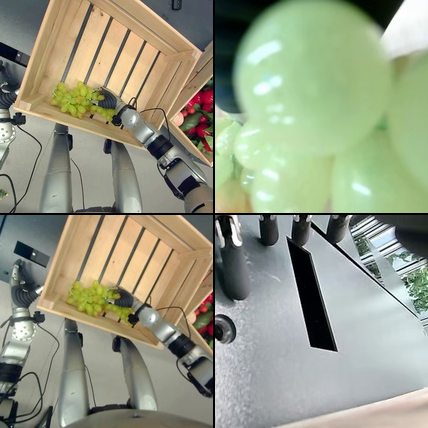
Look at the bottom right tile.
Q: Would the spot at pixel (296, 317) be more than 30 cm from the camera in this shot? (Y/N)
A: N.
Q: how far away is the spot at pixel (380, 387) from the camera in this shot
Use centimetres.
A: 23.1
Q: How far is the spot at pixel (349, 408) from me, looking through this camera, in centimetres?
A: 16.1
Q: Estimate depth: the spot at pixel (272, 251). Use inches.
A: 6.1
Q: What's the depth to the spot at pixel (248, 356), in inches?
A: 3.9
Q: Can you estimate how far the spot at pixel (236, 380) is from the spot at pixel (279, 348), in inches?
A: 1.3
